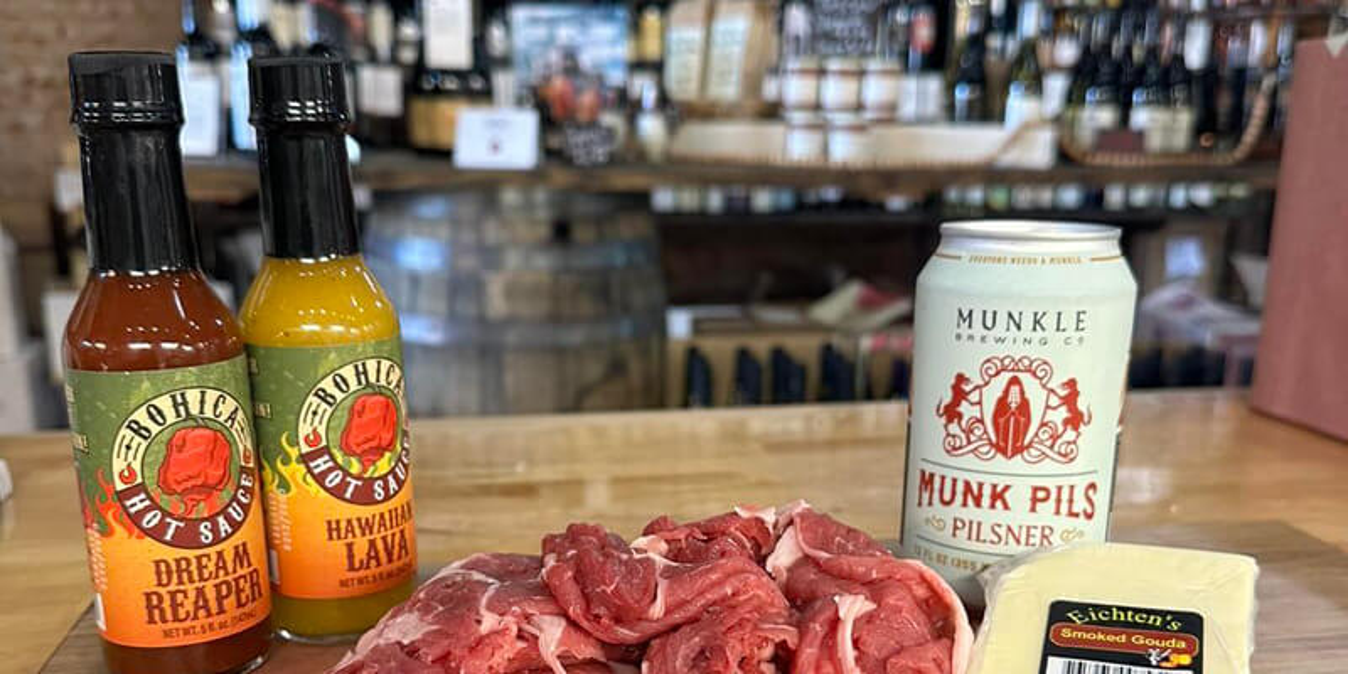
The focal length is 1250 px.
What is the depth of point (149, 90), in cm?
33.4
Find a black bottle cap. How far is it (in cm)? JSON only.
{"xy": [123, 88], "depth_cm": 33.1}
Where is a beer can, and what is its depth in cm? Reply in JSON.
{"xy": [1015, 393], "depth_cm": 37.4}
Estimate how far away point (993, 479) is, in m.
0.38
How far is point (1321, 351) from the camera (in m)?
0.55
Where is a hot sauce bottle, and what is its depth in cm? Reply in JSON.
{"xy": [322, 371], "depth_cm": 36.2}
